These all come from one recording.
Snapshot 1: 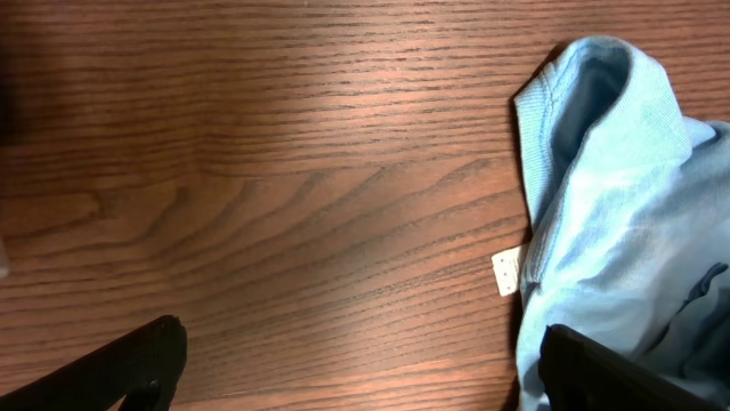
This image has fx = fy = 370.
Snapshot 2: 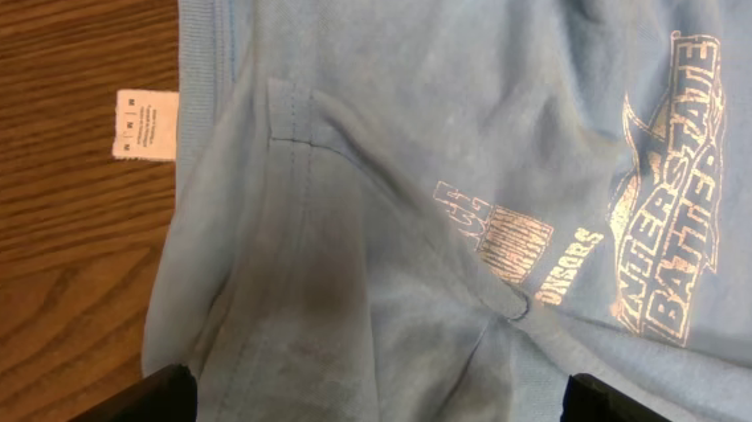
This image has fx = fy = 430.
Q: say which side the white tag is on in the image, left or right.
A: left
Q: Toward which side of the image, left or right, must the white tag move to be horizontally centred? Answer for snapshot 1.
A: left
